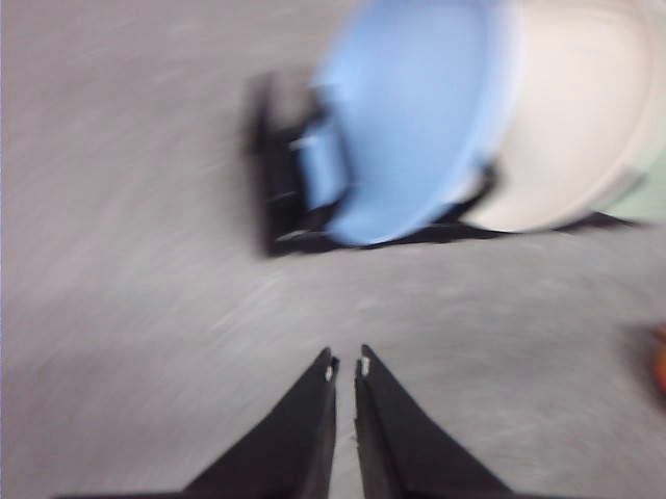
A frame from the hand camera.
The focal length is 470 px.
Input: Estimate the camera's range to the spot at pixel (247, 107). Use millimeters. Digits only.
Output: 463
Input: I'd like to know how much farther the spot at pixel (383, 90) is than the spot at pixel (20, 386) from where the camera is. Use millimeters. Digits only.
Output: 98
Input: Say the depth of the spot at pixel (227, 245). Use millimeters. Digits only.
Output: 376
Input: depth of the spot at pixel (518, 209)
Use millimeters. Digits only.
Output: 394
